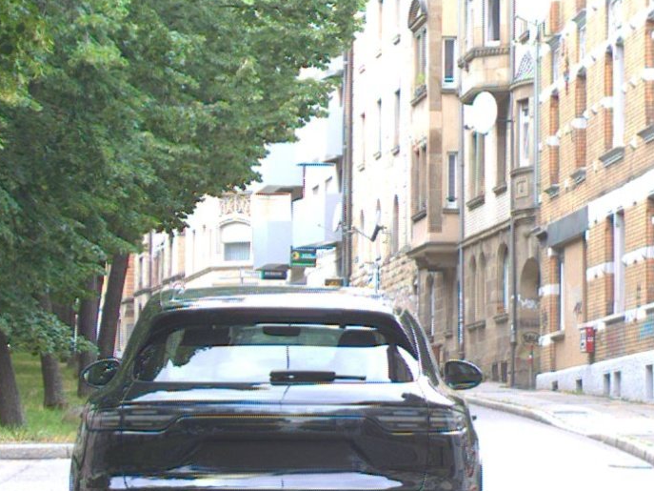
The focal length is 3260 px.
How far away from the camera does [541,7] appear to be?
3041 inches

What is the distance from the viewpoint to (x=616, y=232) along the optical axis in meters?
66.2

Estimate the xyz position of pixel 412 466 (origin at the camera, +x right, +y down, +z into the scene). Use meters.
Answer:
(0.38, 0.98, 14.52)

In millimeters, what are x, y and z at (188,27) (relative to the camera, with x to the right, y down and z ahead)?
(-1616, -2540, 38397)

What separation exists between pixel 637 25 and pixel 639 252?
4439mm

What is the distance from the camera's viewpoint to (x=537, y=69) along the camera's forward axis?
7738cm

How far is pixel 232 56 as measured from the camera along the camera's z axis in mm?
43394

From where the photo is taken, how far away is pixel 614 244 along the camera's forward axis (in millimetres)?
67831

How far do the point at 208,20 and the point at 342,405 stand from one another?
30.6 meters

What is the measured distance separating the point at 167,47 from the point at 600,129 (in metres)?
31.2

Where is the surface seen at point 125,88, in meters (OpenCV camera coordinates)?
(-2.33, -1.80, 37.72)

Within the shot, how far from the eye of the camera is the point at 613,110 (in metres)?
68.1

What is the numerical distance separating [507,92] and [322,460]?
63.6 metres

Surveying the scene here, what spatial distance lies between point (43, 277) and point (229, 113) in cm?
622

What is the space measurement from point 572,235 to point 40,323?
3493cm

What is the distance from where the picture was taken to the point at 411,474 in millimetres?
14476

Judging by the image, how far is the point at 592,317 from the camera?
234 ft

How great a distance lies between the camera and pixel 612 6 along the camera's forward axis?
224 ft
